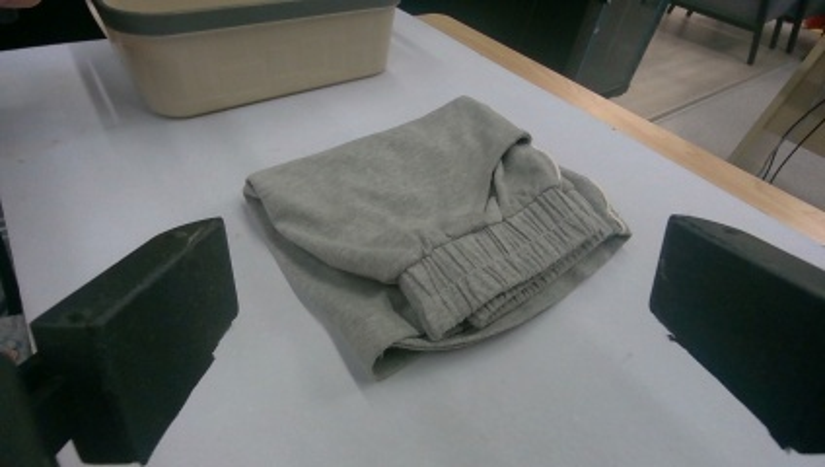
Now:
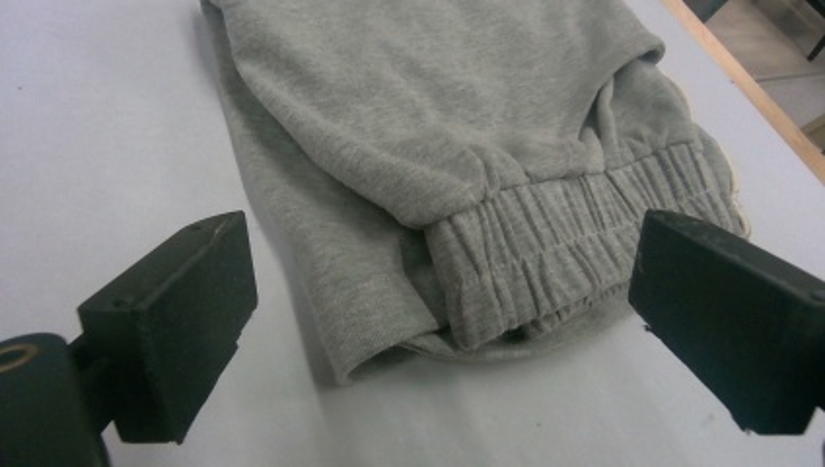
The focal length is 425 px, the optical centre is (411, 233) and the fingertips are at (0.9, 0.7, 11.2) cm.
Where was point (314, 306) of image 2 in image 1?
[346, 340]
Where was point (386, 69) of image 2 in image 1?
[357, 201]
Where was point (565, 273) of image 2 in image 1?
[482, 283]
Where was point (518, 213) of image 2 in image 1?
[447, 258]
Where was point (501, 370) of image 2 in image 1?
[471, 354]
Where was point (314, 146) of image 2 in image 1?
[326, 256]
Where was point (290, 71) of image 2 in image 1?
[304, 219]
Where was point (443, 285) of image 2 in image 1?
[414, 309]
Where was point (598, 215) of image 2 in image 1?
[502, 246]
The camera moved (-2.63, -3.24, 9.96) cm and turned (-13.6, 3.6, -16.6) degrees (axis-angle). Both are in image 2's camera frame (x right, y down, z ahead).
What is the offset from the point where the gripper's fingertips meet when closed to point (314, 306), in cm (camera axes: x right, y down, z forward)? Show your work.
In image 1: (346, 340)
Lens distortion: small
Without the rotation = (346, 340) rotated by (13.6, -3.6, 16.6) degrees = (307, 213)
Shift in y = 213 - 306 = -93 px
Pixels from centre = 213 - 233 = -20 px
Depth = (focal length × move down - pixels from centre × move ahead) / shift = (425 × (-3.24) - (-20) × 9.96) / (-93) = (-1377 - (-199.2)) / (-93) = -1177.8 / (-93) = 12.7 cm
Right of the camera = (x - centre x) × depth / focal length = (314 - 411) × 12.7 / 425 = -2.9 cm
Down from the camera = (y - centre y) × depth / focal length = (306 - 233) × 12.7 / 425 = 2.2 cm
From the fingertips = (right, down, depth) - fingertips = (-2.9, 2.2, 12.7) - (0.9, 0.7, 11.2) = (-3.8, 1.5, 1.5) cm
Between the fingers? no
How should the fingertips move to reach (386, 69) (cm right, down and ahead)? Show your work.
In image 1: (357, 201)
Lens distortion: small
Without the rotation = (357, 201) rotated by (13.6, -3.6, 16.6) degrees = (354, 77)
Shift in x = 354 - 386 = -32 px
Pixels from centre = 354 - 411 = -57 px
Depth = (focal length × move right - pixels from centre × move ahead) / shift = (425 × (-2.63) - (-57) × 9.96) / (-32) = (-1117.75 - (-567.72)) / (-32) = -550.03 / (-32) = 17.2 cm
Right of the camera = (x - centre x) × depth / focal length = (386 - 411) × 17.2 / 425 = -1.0 cm
Down from the camera = (y - centre y) × depth / focal length = (69 - 233) × 17.2 / 425 = -6.6 cm
From the fingertips = (right, down, depth) - fingertips = (-1.0, -6.6, 17.2) - (0.9, 0.7, 11.2) = (-1.9, -7.3, 6.0) cm
Between the fingers? no
